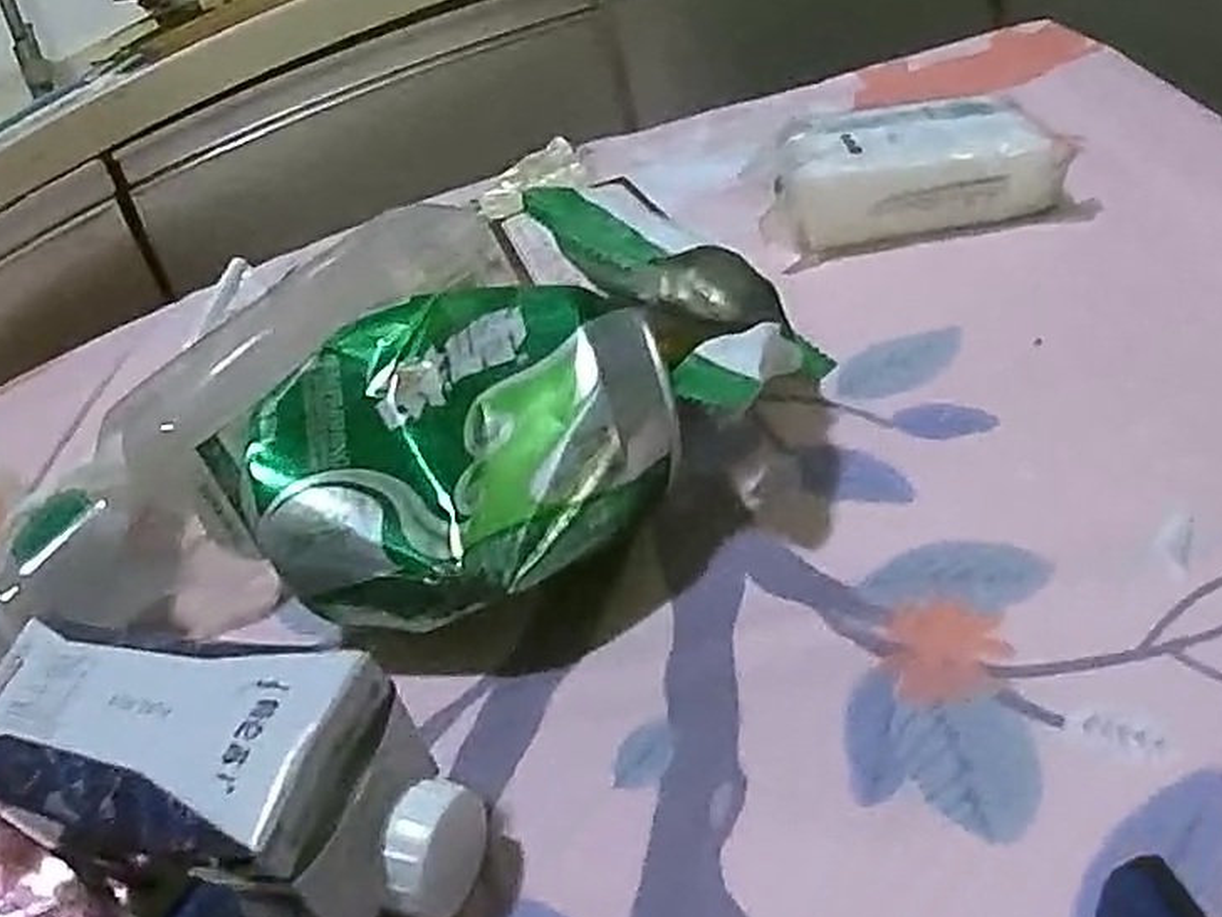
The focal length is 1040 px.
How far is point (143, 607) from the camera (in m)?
0.292
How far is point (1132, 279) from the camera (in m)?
0.307
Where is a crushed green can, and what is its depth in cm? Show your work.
Pixel: (460, 444)
Edges: (252, 535), (662, 363)
Size in the image = sqrt((662 - 252)^2 + (535 - 363)^2) = 445 px
Actual size ≈ 10.7 cm
Depth = focal length * actual size / size in the image = 1040 * 10.7 / 445 = 25.0 cm
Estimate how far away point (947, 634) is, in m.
0.227
